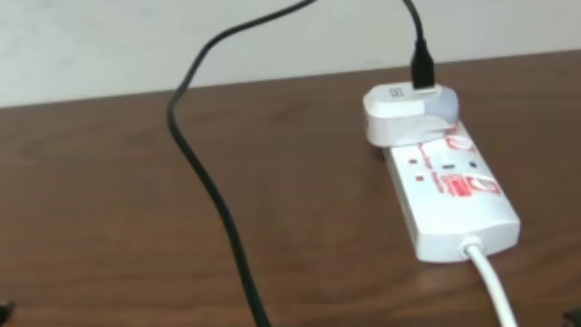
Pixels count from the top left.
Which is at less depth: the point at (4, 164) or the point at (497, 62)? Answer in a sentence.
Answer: Of the point at (497, 62) and the point at (4, 164), the one nearer the lens is the point at (4, 164).
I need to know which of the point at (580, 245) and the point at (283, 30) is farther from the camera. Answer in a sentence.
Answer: Out of the point at (580, 245) and the point at (283, 30), the one further from the camera is the point at (283, 30).
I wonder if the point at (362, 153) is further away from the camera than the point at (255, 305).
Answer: yes
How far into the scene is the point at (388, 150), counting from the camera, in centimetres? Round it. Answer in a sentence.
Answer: Seen from the camera, the point at (388, 150) lies at a depth of 42 centimeters.
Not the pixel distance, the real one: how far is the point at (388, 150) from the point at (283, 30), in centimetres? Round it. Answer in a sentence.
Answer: The actual distance between the point at (388, 150) and the point at (283, 30) is close to 23 centimeters.
